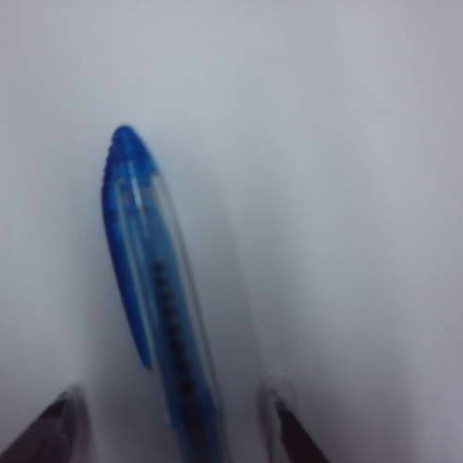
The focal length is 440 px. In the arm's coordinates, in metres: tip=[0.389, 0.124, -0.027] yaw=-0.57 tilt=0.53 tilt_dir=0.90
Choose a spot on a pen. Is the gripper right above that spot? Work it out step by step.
Pen: at (151, 269)
Spot straight below the gripper: (164, 383)
Offset right in the image ≈ -0.004 m
Offset up in the image ≈ 0.028 m
Image right, in the arm's axes = (cos(yaw), sin(yaw)) = (cos(-0.57), sin(-0.57)) = (0.842, -0.540)
Image up, in the arm's axes = (-sin(yaw), cos(yaw)) = (0.540, 0.842)
Move = offset right × image right + offset up × image up = -0.004 × (0.842, -0.540) + 0.028 × (0.540, 0.842) = (0.012, 0.026) m
Goal = tip + move = (0.389, 0.124) + (0.012, 0.026) = (0.401, 0.150) m
Distance to move = √(0.012² + 0.026²) = 0.029 m
Lined up (within 0.02 m)? 0.029 ≥ 0.02, so no
